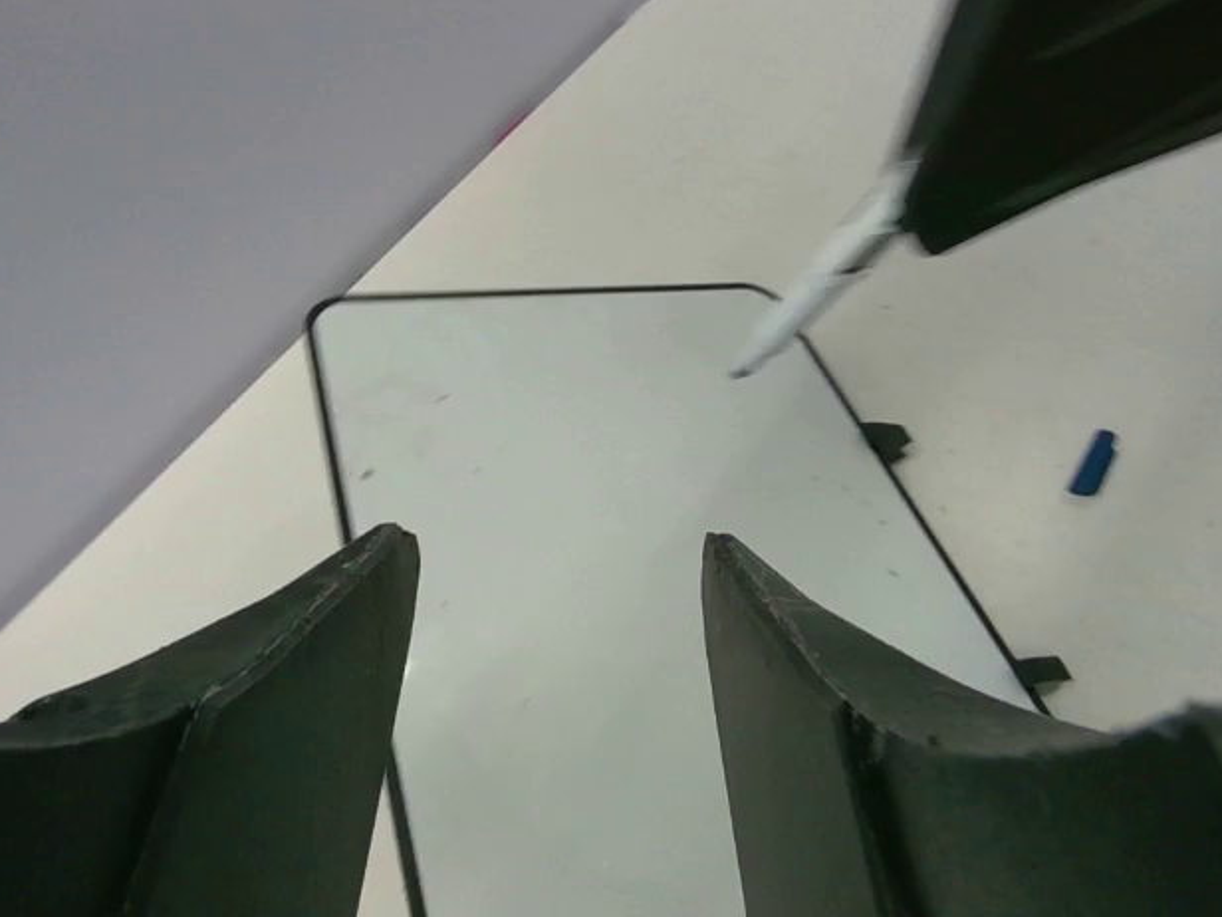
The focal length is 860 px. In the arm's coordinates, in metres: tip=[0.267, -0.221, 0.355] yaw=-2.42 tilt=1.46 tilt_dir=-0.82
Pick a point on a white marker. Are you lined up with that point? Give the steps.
White marker: at (863, 233)
Going straight down, the gripper lands at: (744, 847)
Error right in the picture ≈ 0.061 m
Error up in the picture ≈ 0.063 m
Picture right, in the arm's axes = (cos(yaw), sin(yaw)) = (cos(-2.42), sin(-2.42)) = (-0.751, -0.661)
Picture up, in the arm's axes = (-sin(yaw), cos(yaw)) = (0.661, -0.751)
Move = error right · picture right + error up · picture up = 0.061 · (-0.751, -0.661) + 0.063 · (0.661, -0.751) = (-0.004, -0.088) m
Goal = tip + move = (0.267, -0.221) + (-0.004, -0.088) = (0.263, -0.309) m
Length of the move = √((-0.004)² + (-0.088)²) = 0.088 m
Lined up (within 0.02 m)? 0.088 ≥ 0.02, so no
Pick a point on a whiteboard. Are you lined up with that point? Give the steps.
Whiteboard: at (542, 425)
Going straight down, the gripper lands at: (744, 847)
Error right in the picture ≈ -0.076 m
Error up in the picture ≈ 0.185 m
Picture right, in the arm's axes = (cos(yaw), sin(yaw)) = (cos(-2.42), sin(-2.42)) = (-0.751, -0.661)
Picture up, in the arm's axes = (-sin(yaw), cos(yaw)) = (0.661, -0.751)
Move = error right · picture right + error up · picture up = -0.076 · (-0.751, -0.661) + 0.185 · (0.661, -0.751) = (0.179, -0.089) m
Goal = tip + move = (0.267, -0.221) + (0.179, -0.089) = (0.446, -0.310) m
Length of the move = √(0.179² + (-0.089)²) = 0.200 m
Lined up (within 0.02 m)? 0.200 ≥ 0.02, so no
